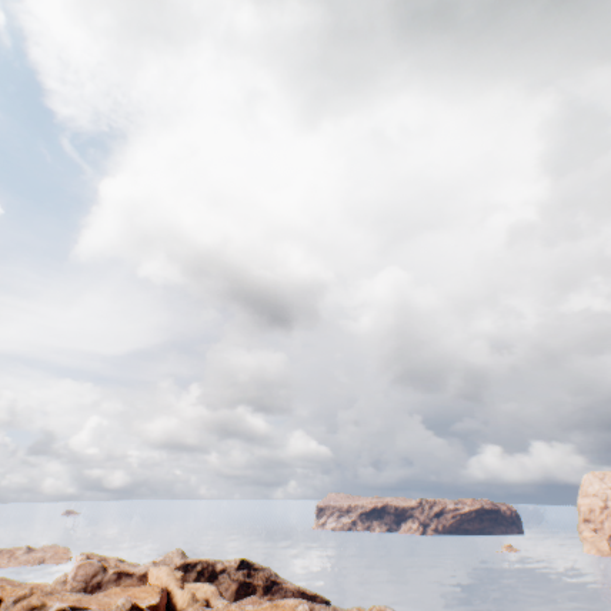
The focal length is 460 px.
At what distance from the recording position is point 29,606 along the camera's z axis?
178ft

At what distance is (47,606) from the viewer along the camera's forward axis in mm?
55577

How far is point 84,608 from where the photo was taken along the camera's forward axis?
57323mm

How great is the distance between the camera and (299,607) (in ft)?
225
